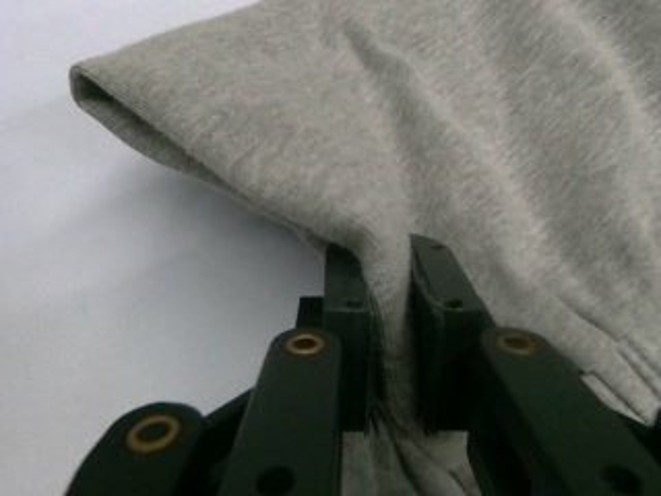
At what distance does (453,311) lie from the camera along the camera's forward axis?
0.07m

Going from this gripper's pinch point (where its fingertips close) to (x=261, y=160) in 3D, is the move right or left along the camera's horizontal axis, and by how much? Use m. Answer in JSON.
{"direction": "left", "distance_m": 0.024}

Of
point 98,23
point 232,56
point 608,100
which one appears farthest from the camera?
point 98,23

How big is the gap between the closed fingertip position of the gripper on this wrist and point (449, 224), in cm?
2.4

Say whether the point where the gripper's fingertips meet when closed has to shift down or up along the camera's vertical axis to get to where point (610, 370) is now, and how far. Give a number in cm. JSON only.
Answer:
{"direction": "down", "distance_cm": 1.8}

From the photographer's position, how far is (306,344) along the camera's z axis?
0.07 meters

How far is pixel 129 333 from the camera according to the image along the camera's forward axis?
122 millimetres

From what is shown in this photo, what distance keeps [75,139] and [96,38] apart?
41 mm

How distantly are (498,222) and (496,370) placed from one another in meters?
0.04

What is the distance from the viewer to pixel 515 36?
0.13 m

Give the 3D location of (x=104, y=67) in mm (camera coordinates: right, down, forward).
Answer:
(-41, -33, 82)

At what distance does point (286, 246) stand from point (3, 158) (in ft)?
0.29

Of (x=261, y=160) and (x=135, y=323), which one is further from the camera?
(x=135, y=323)

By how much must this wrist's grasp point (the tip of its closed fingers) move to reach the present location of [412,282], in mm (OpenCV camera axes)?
(4, -1, -28)

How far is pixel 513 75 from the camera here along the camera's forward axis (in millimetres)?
127

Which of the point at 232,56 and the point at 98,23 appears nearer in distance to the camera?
the point at 232,56

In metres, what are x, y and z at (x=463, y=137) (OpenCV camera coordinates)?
(0.033, -0.027, 0.109)

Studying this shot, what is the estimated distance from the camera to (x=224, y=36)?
0.316 ft

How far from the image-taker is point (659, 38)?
129 millimetres

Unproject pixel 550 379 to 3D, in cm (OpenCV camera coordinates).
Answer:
(3.0, 1.8, 6.1)

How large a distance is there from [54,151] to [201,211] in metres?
0.05

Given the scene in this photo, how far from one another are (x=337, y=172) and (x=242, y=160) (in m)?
0.02

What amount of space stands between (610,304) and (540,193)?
29 millimetres

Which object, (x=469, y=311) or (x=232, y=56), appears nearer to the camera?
(x=469, y=311)

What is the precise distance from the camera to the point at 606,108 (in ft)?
0.38

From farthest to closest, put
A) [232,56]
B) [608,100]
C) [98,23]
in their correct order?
[98,23], [608,100], [232,56]

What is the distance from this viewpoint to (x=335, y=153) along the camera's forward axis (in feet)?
0.29
